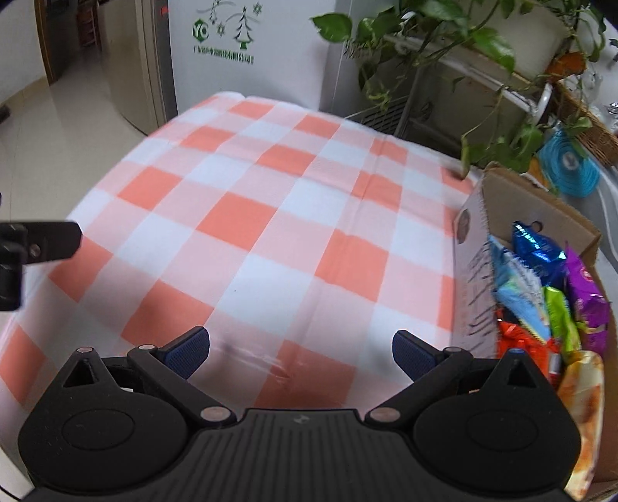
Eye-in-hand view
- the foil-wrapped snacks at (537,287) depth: 17 cm
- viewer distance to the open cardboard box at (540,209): 22 cm
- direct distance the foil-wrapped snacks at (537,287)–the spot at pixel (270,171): 28 cm
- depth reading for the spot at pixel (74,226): 11 cm
